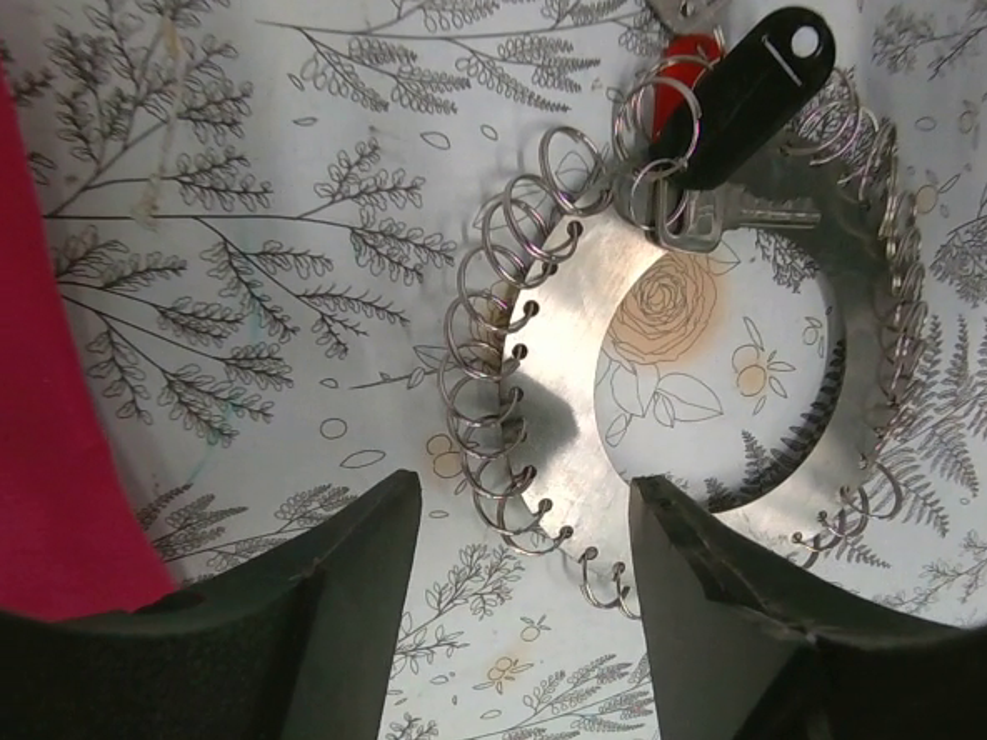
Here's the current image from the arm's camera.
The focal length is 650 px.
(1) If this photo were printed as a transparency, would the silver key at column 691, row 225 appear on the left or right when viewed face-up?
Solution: right
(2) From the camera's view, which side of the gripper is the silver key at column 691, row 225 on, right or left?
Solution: right
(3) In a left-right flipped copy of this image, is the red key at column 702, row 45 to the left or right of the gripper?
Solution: left
